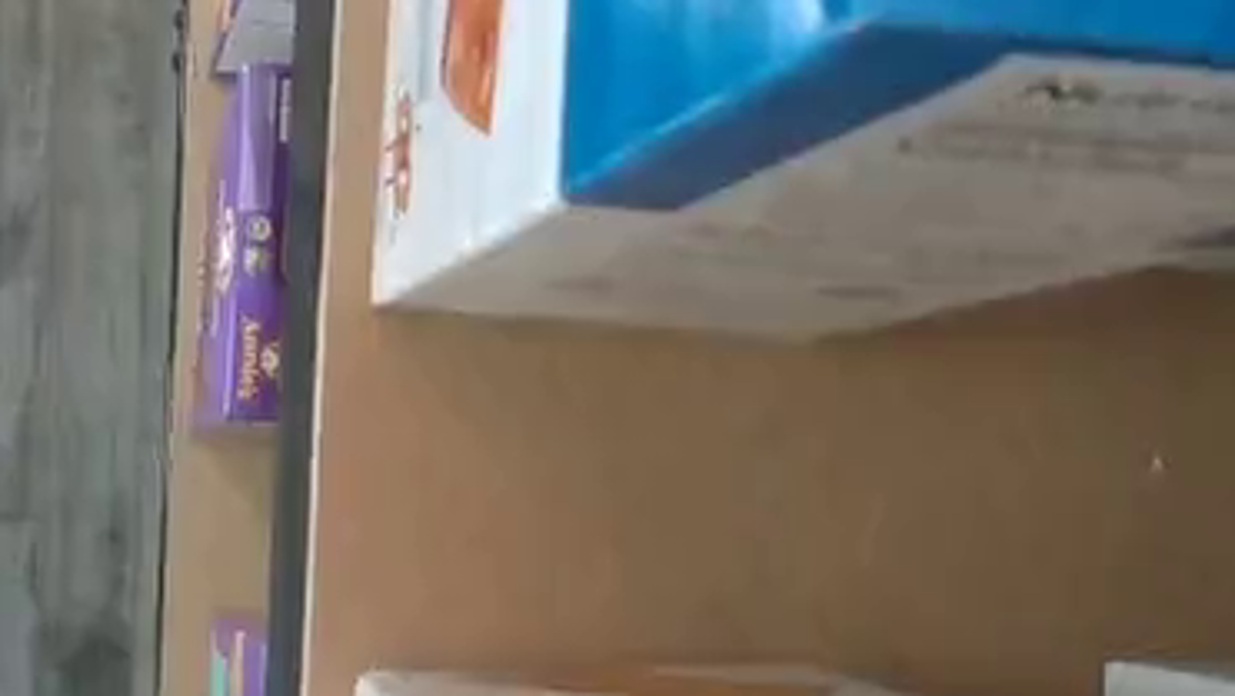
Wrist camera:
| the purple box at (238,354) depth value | 30 inches |
